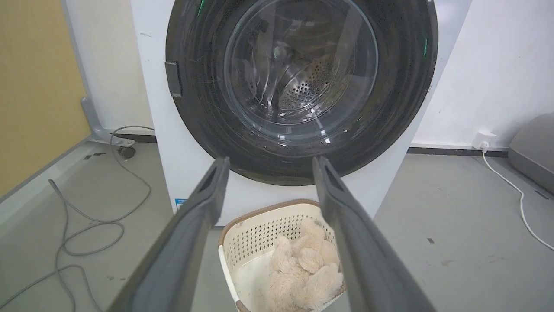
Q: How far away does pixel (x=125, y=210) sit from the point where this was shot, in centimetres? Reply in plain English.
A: Relative to the camera, pixel (x=125, y=210) sits at a depth of 72.2cm.
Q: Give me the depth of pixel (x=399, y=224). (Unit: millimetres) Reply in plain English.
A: The z-distance from the camera to pixel (x=399, y=224) is 768mm.
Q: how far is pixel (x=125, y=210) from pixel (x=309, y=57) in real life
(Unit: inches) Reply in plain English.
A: Measured point to point, pixel (x=309, y=57) and pixel (x=125, y=210) are 30.2in apart.
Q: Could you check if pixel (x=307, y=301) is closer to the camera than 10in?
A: No.
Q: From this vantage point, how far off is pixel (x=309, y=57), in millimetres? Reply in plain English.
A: Looking through the camera, pixel (x=309, y=57) is about 462mm away.
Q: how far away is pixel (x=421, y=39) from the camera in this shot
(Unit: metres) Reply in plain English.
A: Seen from the camera, pixel (x=421, y=39) lies at a depth of 0.361m.
